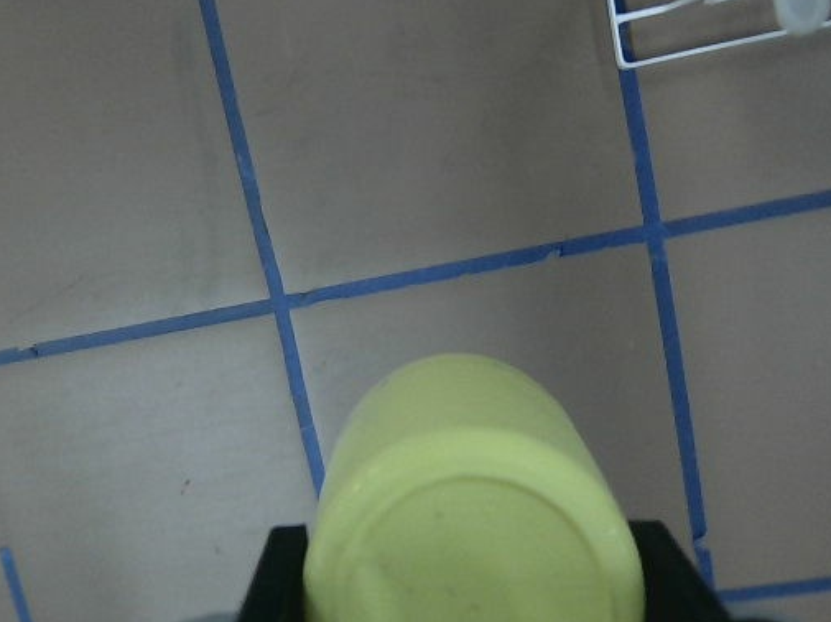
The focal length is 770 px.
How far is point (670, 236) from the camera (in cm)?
45.8
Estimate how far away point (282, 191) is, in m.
0.485
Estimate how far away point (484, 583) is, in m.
0.133
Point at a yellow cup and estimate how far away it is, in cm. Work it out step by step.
Location: (473, 555)
Edges: (318, 517), (622, 517)
Size in the image = 622 − 318 = 304 px
Physical size ≈ 5.4 cm
Depth = focal length × physical size / size in the image = 770 × 5.4 / 304 = 13.7 cm
